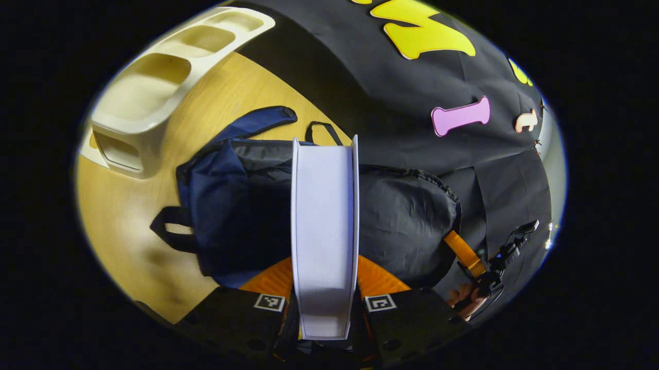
I want to know how far the schoolbag seen at (231, 205) is from the camera. In meters, please. Tell me briefly. Looks like 0.185 metres.
Is it more than 0.34 metres from the camera to the surface at (194, 190)? True or false? False.
the surface at (227, 282) or the surface at (425, 269) nearer to camera
Tell me briefly. It looks like the surface at (227, 282) is nearer.
Does the surface at (329, 119) appear deeper in the image than the surface at (284, 206)? True or false? True.
Any idea how far the schoolbag seen at (231, 205) is from the surface at (329, 119) in meters? Tell me briefly. My estimate is 0.489 metres.
From this vantage point, how far off is the surface at (196, 159) in meters? Tell me briefly. I'd say 0.156 metres.
